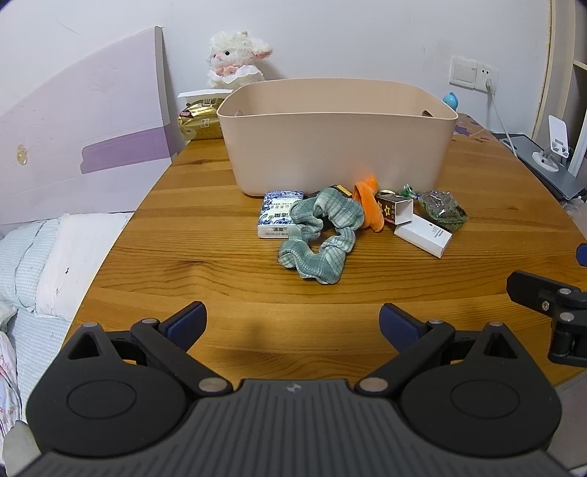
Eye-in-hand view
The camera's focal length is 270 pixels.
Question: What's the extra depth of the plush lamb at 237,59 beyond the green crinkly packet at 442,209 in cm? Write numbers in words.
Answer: Twenty-four centimetres

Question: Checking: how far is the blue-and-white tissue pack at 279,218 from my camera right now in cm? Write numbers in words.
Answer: Thirty centimetres

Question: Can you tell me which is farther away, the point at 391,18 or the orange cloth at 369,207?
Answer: The point at 391,18

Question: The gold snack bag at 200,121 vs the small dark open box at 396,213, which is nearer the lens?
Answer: The small dark open box

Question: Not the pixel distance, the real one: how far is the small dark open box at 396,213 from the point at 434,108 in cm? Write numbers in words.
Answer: Twenty centimetres

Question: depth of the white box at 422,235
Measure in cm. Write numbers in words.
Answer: Twenty-eight centimetres

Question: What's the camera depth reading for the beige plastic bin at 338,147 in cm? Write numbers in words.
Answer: Twenty-nine centimetres

